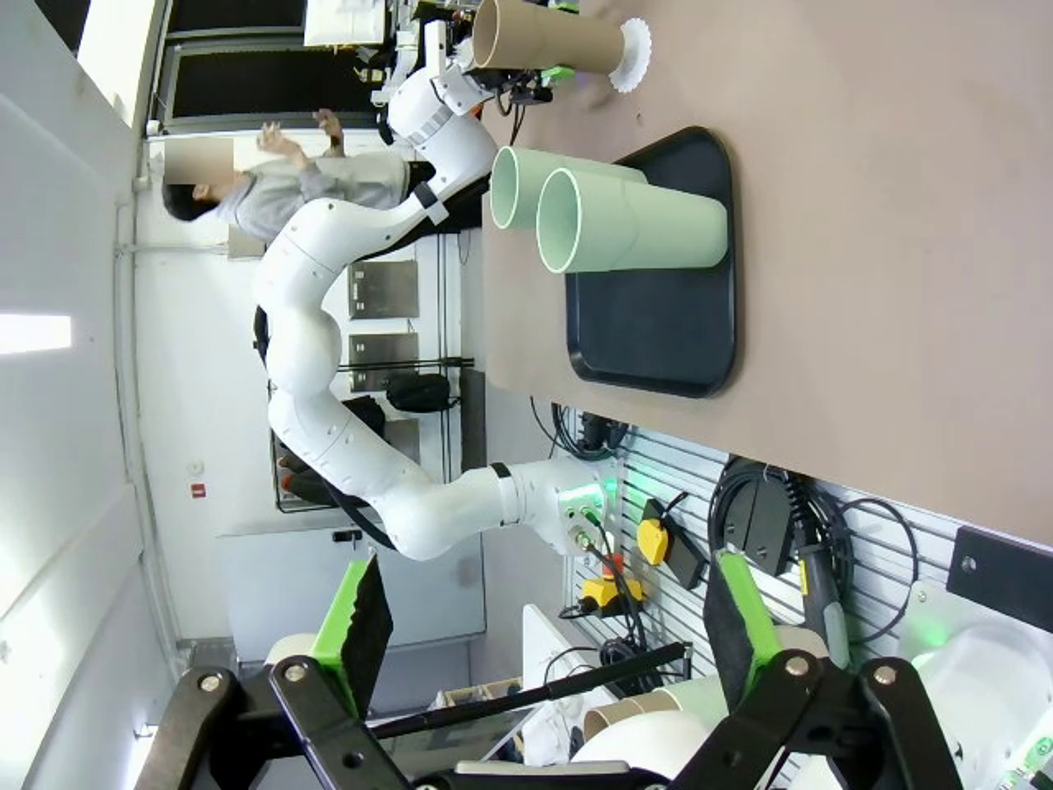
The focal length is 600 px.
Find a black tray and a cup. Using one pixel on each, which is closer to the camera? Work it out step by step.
Black tray: at (652, 329), depth ≈ 64.2 cm
Cup: at (601, 223), depth ≈ 44.4 cm
Depths: 44.4 < 64.2
Answer: cup
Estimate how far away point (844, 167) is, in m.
0.375
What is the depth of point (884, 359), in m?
0.366
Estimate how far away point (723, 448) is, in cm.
54.2
